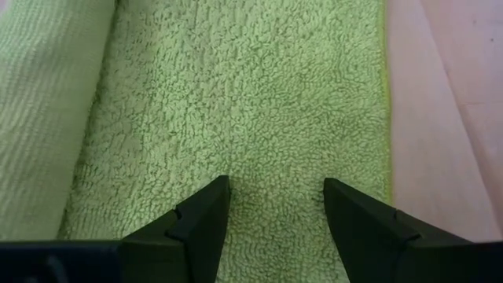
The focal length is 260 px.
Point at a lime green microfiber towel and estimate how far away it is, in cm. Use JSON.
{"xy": [241, 94], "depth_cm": 11.7}
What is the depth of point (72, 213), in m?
0.104
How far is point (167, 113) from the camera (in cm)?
11.3
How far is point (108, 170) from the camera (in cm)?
10.8
